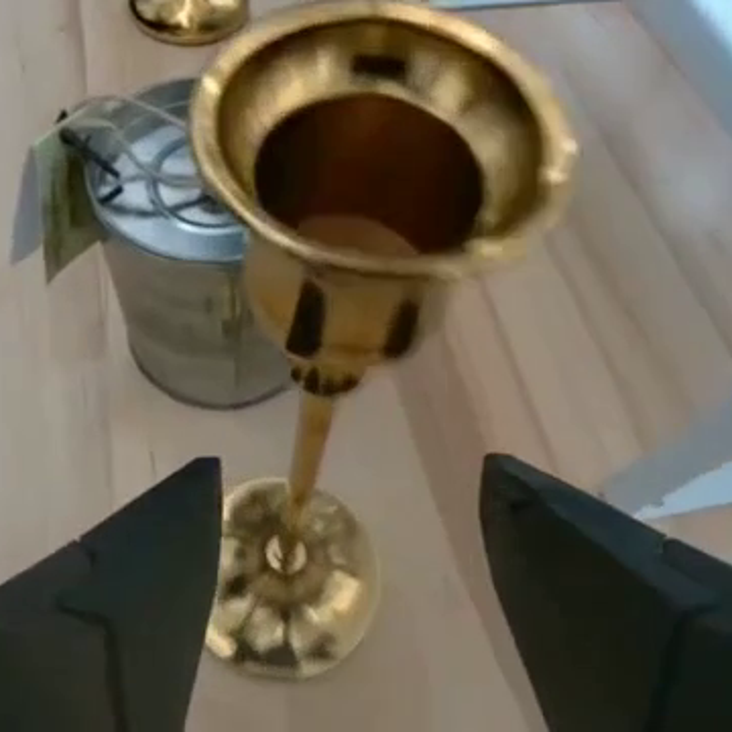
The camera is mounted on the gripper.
Q1. A stop to keep the paper tag seen at 57,224 from being shoved away by the gripper should go on which side of the paper tag seen at 57,224, right or left, in the camera's view? Format: JSON
A1. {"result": "left"}

Q2. After turning this image 90 degrees to the left, is the paper tag seen at 57,224 in the bottom or top half? Format: JSON
A2. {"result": "bottom"}

